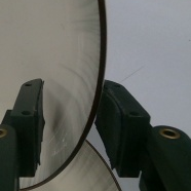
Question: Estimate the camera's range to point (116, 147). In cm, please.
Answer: Roughly 7.8 cm from the viewpoint.

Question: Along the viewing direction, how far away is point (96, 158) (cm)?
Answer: Looks like 13.4 cm.

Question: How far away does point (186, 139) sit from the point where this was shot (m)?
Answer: 0.070 m.

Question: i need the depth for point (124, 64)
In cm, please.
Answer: Estimated at 26.5 cm.

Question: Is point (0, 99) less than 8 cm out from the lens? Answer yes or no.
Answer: no

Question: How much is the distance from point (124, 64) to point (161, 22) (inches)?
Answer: Roughly 4.2 in in a straight line.

